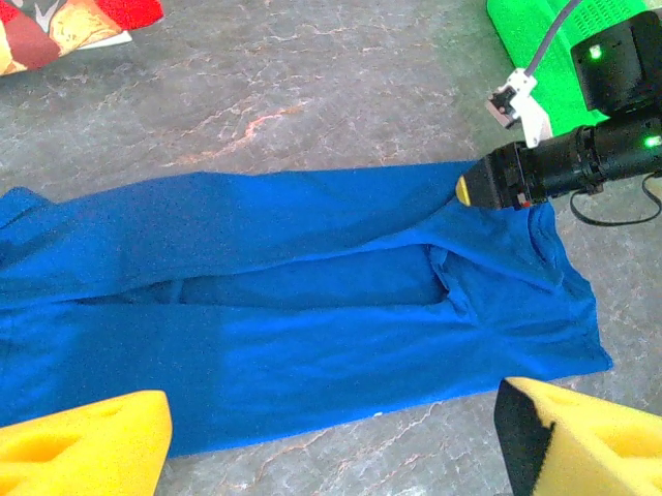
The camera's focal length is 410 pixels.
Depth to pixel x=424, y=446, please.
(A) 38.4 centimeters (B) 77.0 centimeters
A
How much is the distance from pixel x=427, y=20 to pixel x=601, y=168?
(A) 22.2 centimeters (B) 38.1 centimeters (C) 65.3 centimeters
B
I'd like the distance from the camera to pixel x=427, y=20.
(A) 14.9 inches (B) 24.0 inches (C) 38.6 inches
B
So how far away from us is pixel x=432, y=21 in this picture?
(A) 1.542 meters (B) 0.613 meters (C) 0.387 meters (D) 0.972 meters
B
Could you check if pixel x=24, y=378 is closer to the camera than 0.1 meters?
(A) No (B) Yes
A
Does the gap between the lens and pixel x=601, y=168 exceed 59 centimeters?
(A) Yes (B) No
B
